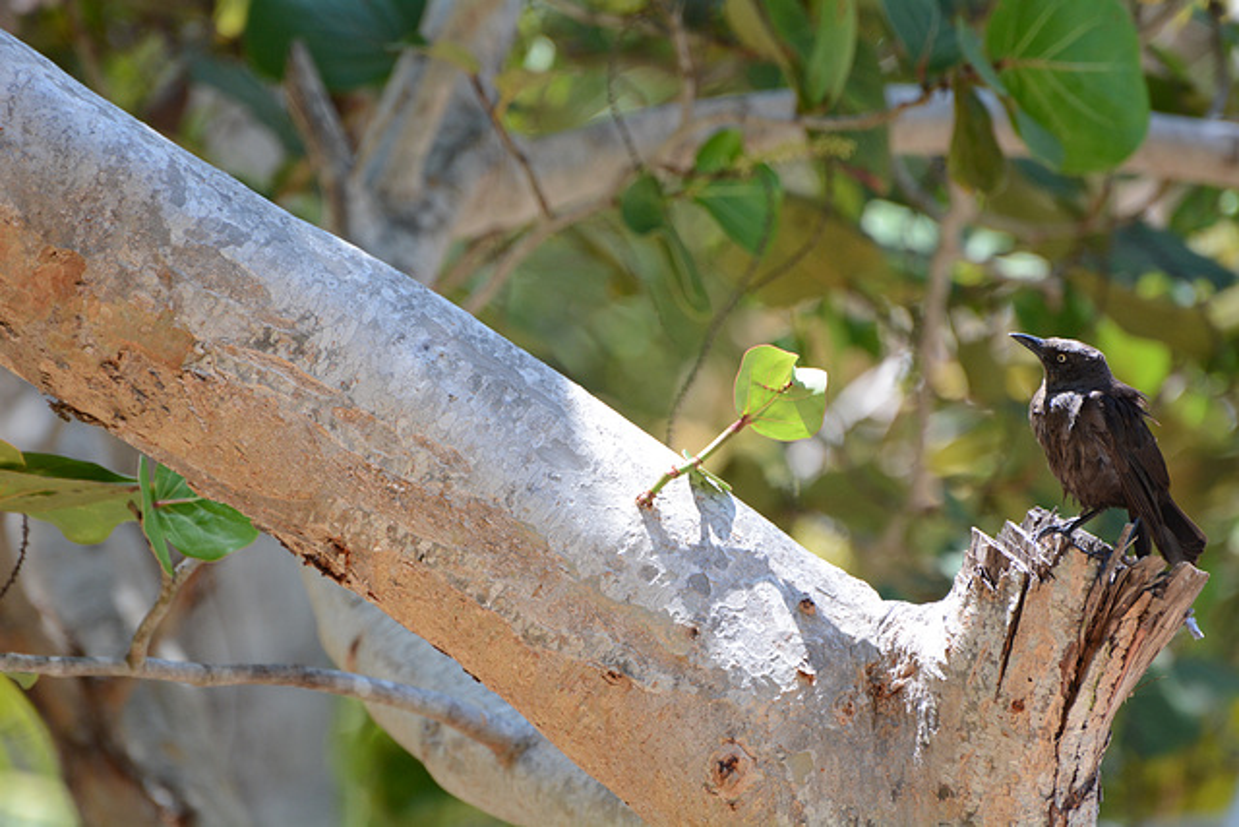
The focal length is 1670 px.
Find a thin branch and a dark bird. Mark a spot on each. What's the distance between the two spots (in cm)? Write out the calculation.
Thin branch: pixel (320, 134), depth ≈ 227.5 cm
Dark bird: pixel (1106, 448), depth ≈ 137.7 cm
Difference in the image plane ≈ 90.5 cm
Depth difference = 227.5 - 137.7 = 89.8 cm
Distance = √(difference in the image plane² + depth difference²) = √(90.5² + 89.8²) = 127.5 cm
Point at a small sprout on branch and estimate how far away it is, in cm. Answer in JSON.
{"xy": [759, 411], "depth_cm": 133.5}
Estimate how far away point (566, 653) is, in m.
1.307
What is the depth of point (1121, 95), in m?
2.033
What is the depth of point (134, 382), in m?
1.275
